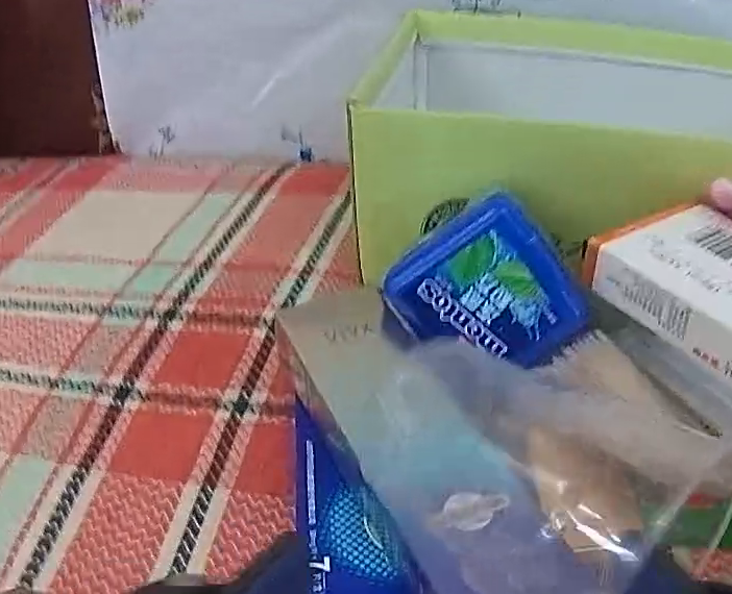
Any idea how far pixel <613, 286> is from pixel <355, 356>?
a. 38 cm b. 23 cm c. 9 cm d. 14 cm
c.
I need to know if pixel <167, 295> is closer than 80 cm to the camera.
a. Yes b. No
a.
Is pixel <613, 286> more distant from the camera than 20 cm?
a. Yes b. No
a.
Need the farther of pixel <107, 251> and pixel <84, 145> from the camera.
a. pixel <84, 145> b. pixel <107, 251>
a.
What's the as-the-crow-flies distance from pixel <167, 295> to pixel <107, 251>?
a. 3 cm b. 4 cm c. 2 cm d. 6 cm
d.
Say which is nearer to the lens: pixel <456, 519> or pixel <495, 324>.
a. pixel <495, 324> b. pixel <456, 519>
b.
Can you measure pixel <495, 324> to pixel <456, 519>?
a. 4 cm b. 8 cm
b.
